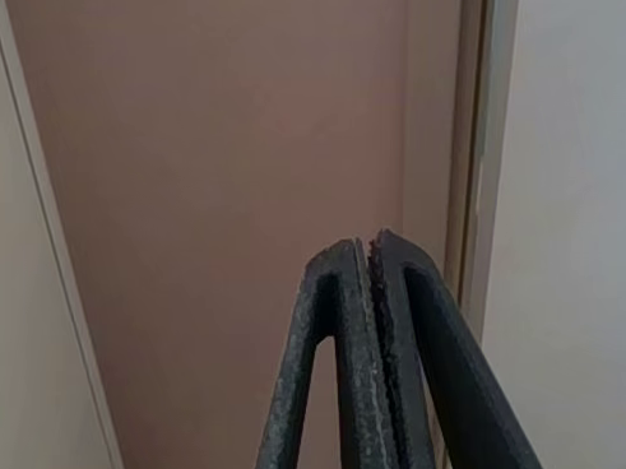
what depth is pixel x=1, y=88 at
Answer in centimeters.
47.1
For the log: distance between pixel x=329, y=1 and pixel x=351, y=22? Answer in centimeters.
2.0
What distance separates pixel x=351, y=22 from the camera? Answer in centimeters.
58.0
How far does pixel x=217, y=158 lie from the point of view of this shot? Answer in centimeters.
63.9
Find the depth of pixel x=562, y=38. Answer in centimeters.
50.6
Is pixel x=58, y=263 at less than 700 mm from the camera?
Yes.
